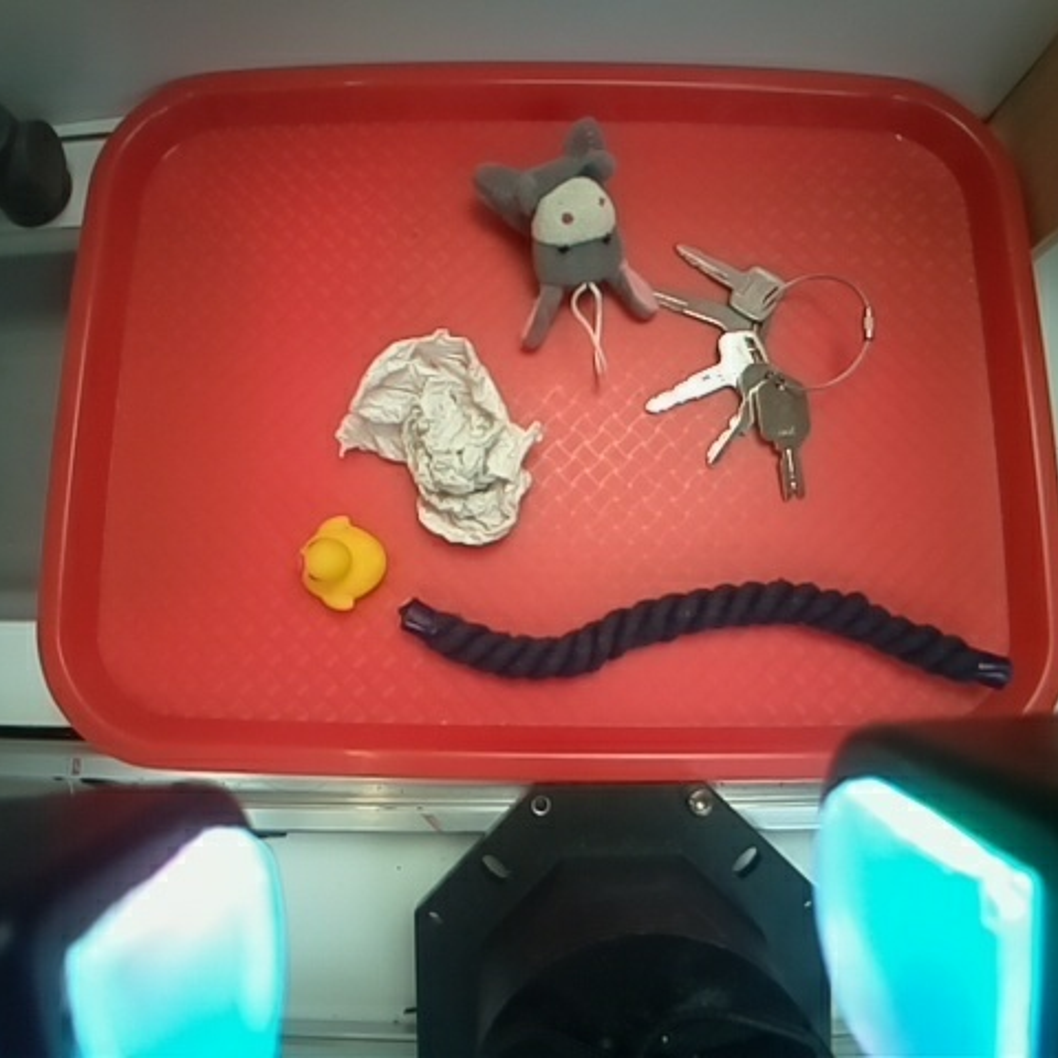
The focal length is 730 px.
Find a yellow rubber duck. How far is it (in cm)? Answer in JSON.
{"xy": [340, 565], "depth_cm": 29.1}
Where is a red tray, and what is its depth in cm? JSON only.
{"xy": [236, 265], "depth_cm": 31.9}
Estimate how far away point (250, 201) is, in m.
0.323
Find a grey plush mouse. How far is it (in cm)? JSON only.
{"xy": [567, 219], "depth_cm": 30.0}
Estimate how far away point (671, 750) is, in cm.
27.8
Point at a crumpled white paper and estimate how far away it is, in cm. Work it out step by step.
Position in the image: (441, 433)
Opposite edges: (370, 367), (521, 499)
Apparent size = sqrt((521 - 370)^2 + (499 - 367)^2) = 201 px
Actual size ≈ 8.3 cm
Depth = focal length * actual size / apparent size = 730 * 8.3 / 201 = 30.1 cm
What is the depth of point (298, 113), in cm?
32.7
